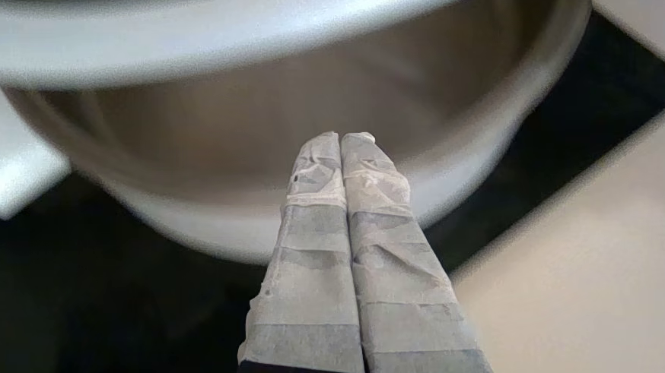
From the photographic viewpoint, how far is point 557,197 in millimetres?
318

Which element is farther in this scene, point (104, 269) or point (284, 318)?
point (104, 269)

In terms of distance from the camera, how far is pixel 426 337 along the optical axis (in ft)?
0.271

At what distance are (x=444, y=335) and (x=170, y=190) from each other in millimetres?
150

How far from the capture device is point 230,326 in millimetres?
291

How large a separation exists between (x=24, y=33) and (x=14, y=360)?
0.768ft

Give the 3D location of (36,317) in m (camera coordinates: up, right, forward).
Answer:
(-0.080, -0.182, 0.291)

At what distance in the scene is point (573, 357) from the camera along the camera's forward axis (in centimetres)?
28.1

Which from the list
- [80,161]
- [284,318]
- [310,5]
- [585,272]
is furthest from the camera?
[585,272]

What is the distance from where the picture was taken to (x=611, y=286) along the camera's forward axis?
0.296 metres

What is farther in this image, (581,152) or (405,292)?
(581,152)

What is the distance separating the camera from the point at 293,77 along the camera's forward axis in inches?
14.08

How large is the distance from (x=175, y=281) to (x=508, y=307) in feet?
0.653

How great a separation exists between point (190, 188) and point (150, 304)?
5.02 inches

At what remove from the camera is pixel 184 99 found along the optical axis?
0.347 meters

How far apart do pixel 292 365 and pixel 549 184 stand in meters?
0.286

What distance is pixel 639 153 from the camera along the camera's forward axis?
32.8cm

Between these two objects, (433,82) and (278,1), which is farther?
(433,82)

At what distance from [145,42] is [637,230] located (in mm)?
303

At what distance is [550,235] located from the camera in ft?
1.014

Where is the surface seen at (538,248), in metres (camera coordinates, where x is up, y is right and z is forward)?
(-0.037, 0.123, 0.306)

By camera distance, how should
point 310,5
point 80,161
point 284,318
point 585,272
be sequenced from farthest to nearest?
1. point 585,272
2. point 80,161
3. point 310,5
4. point 284,318

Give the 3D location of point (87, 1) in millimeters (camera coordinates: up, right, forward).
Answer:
(51, -67, 130)
